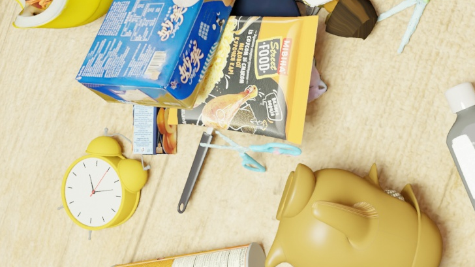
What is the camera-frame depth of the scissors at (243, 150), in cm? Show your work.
Edge pixels: (200, 143), (300, 153)
Physical size parallel to the image plane ≈ 13.2 cm
Apparent size = √((300 - 200)² + (153 - 143)²) = 100 px
Focal length ≈ 600 px
Distance = focal length × physical size / apparent size = 600 × 13.2 / 100 = 79.2 cm
